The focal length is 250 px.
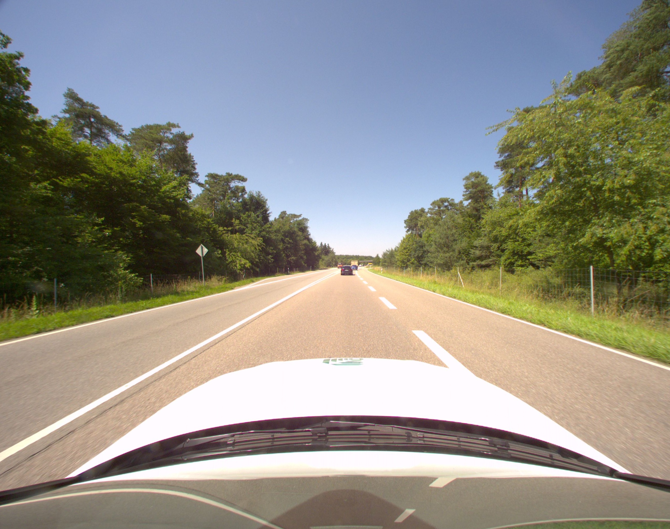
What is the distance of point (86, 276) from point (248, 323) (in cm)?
1042

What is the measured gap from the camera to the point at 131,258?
55.6ft

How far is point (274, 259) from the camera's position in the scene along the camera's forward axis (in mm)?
53910

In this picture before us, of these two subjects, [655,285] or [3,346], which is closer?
[3,346]

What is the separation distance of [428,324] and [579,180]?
7.80 metres

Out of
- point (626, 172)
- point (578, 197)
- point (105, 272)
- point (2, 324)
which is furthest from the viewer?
point (105, 272)

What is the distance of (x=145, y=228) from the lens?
17879mm

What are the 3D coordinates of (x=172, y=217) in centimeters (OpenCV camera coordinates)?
(-1381, -376, 2074)

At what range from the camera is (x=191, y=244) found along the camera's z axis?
21.7 metres

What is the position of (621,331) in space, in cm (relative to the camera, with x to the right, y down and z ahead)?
(544, 131, 483)

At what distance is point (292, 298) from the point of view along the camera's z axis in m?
11.4

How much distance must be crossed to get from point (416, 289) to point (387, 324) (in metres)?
9.78

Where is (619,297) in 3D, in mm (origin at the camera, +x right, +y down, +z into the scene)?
(10389, 1271, 9296)

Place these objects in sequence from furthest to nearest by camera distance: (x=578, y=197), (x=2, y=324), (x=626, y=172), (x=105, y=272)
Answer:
(x=105, y=272)
(x=578, y=197)
(x=626, y=172)
(x=2, y=324)

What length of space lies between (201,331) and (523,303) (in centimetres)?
1036

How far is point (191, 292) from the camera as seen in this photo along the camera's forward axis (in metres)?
13.2

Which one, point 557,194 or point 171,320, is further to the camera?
point 557,194

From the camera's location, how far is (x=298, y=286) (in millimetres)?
17868

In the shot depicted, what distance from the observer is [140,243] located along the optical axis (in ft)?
58.2

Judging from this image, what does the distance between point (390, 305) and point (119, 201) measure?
2078 cm

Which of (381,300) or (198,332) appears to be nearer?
(198,332)

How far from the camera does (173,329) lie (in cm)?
598

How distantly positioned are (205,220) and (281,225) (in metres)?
35.8
